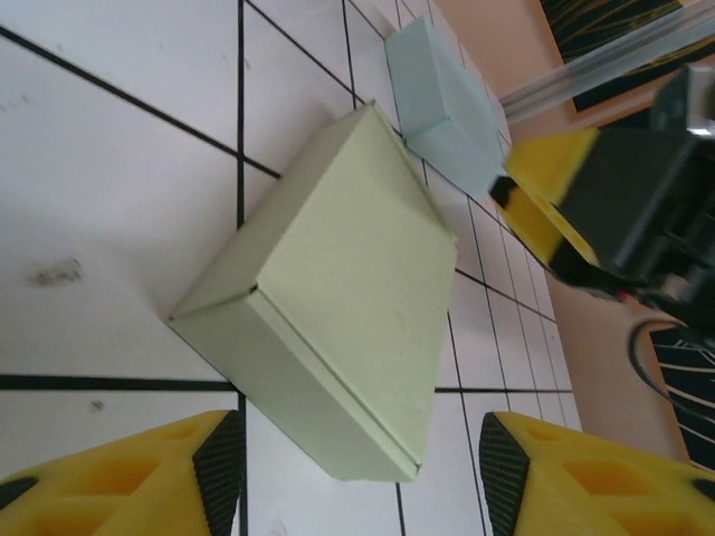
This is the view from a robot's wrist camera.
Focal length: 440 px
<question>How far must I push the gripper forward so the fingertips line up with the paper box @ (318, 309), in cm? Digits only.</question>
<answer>6</answer>
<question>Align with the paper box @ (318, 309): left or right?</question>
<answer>left</answer>
